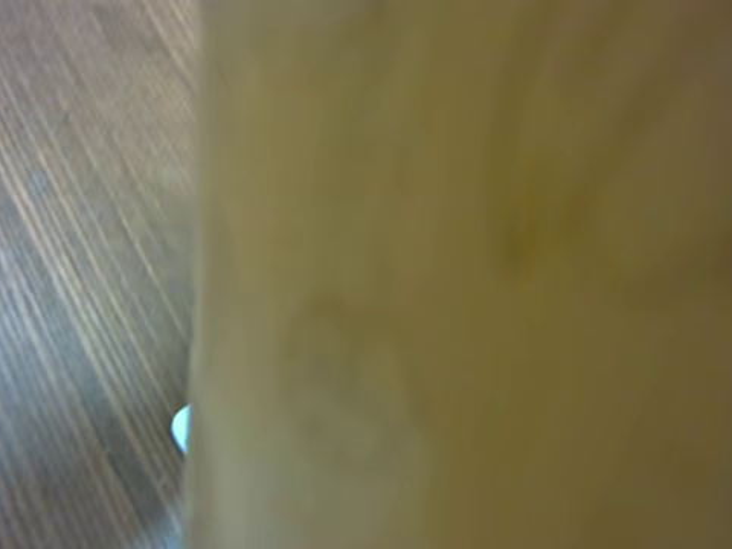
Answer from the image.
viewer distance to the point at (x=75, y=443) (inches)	8
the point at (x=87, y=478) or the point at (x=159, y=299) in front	point at (x=87, y=478)
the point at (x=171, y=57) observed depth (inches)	13
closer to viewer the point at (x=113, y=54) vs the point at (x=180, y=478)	point at (x=180, y=478)
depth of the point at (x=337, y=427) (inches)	6
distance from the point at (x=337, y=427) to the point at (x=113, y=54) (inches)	11
